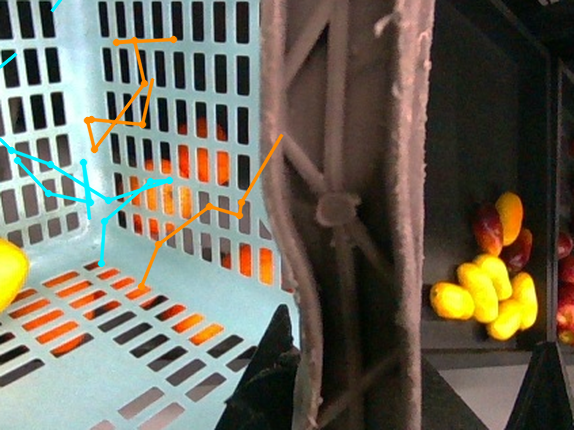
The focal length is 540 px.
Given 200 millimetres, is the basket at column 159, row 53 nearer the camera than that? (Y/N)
N
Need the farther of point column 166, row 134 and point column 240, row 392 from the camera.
point column 166, row 134
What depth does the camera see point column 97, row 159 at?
353 millimetres
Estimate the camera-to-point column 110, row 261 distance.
348 millimetres
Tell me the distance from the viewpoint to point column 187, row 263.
334 millimetres
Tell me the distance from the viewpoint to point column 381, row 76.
69 millimetres
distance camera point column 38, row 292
315 millimetres
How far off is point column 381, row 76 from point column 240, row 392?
47 millimetres
